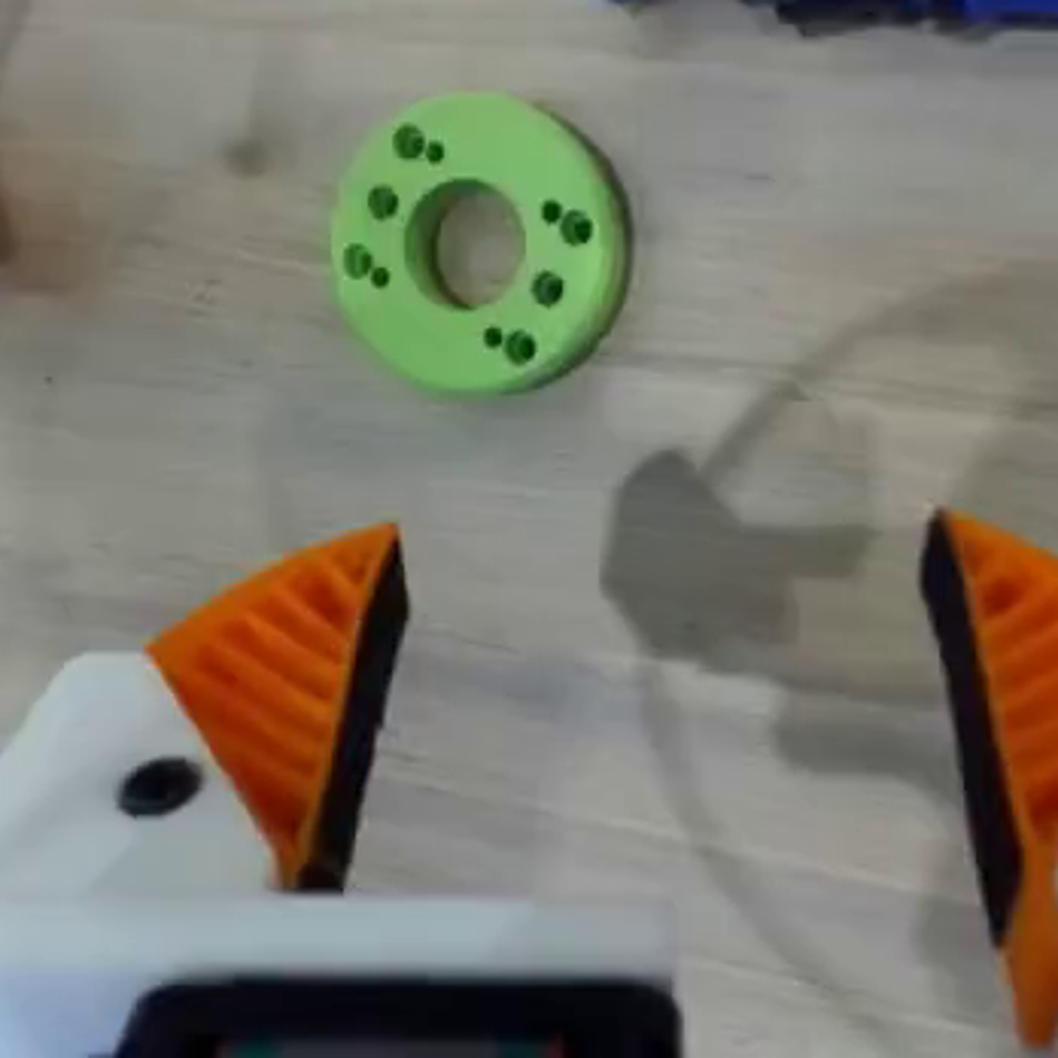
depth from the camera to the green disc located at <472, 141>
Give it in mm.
323 mm

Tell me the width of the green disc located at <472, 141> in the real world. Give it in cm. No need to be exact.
9 cm

